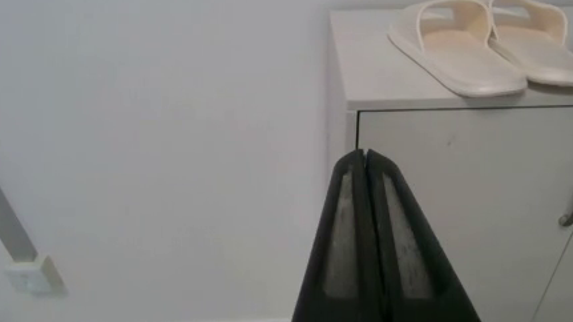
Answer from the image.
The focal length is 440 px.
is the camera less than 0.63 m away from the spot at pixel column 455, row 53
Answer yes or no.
yes
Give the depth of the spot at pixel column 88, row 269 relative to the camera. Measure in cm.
about 94.7 cm
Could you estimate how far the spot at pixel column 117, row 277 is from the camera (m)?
about 0.960 m
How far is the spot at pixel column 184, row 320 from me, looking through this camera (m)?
about 1.040 m
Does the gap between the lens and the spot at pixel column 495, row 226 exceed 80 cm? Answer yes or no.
no
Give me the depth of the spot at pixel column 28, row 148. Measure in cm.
about 79.1 cm
